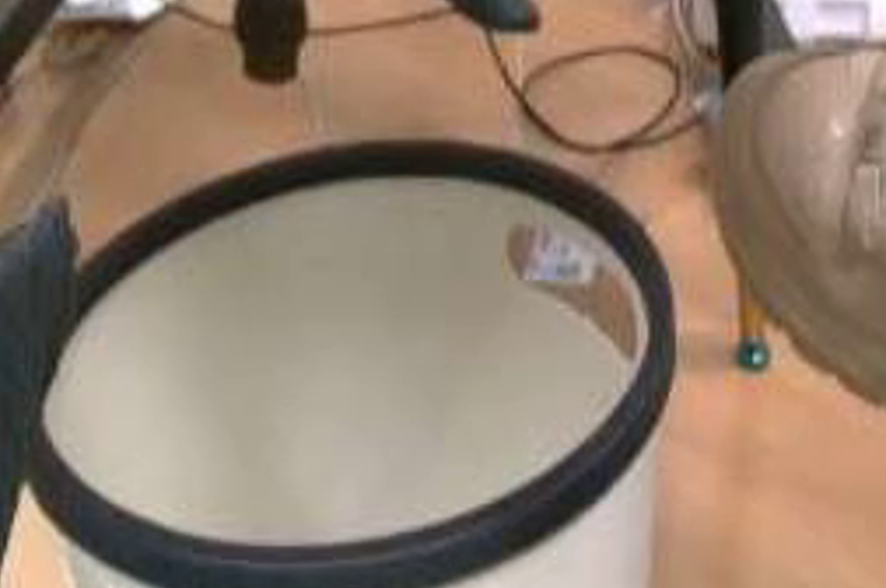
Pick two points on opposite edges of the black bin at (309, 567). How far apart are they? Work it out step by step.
True size ≈ 18.7 cm
Opposite edges: (71, 567), (649, 567)
Size in pixels = 649 - 71 = 578 px
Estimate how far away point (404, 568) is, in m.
0.313
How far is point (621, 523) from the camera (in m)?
0.358
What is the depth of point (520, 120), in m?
1.505
